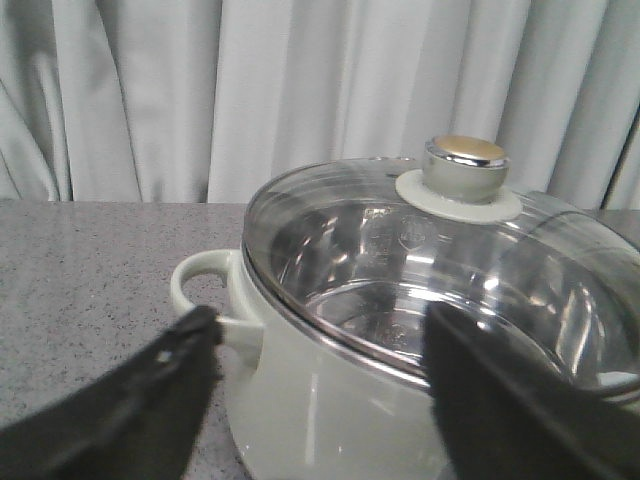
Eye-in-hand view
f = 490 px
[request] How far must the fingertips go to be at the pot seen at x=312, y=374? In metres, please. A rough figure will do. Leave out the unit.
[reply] 0.10
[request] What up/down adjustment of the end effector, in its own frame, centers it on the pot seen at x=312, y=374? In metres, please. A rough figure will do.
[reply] 0.07 down
